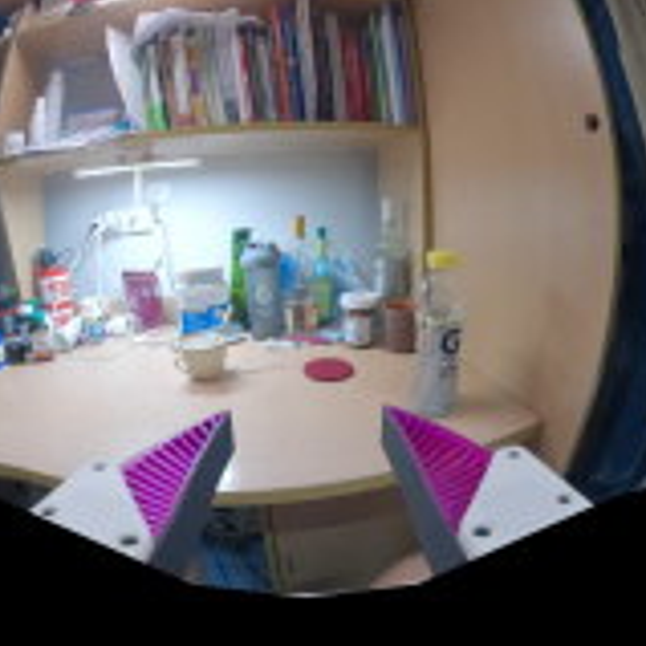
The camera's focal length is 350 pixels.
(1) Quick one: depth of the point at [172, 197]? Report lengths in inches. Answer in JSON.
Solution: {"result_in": 38.0}
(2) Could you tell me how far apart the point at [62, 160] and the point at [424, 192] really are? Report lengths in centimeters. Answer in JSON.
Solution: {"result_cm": 84.8}
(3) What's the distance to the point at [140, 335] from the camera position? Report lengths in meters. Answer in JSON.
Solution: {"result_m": 0.817}
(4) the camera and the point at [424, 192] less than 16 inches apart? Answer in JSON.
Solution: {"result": false}
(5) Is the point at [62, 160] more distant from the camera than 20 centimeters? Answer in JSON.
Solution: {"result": true}
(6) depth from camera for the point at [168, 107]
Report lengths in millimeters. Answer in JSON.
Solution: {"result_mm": 596}
